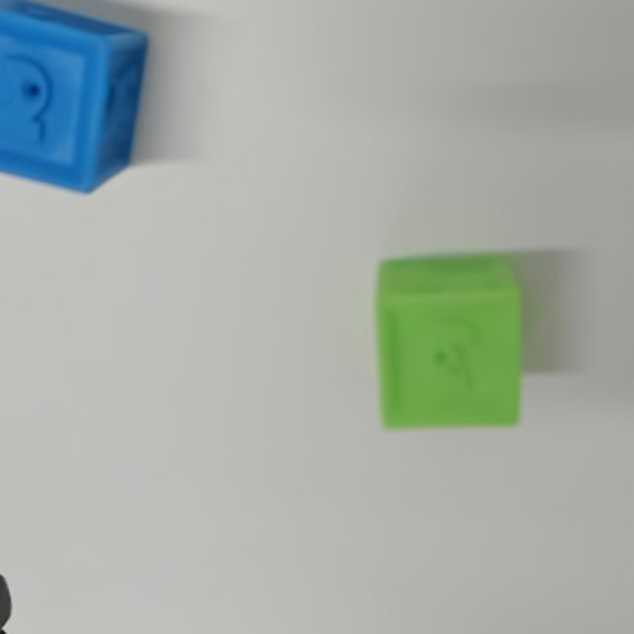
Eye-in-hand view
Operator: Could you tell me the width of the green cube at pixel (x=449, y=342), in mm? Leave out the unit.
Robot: 53
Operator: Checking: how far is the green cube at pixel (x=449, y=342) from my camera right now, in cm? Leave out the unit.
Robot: 33.6
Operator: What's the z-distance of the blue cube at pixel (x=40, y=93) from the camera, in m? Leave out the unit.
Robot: 0.309
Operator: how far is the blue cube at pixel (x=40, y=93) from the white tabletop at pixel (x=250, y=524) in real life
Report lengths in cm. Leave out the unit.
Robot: 20.9
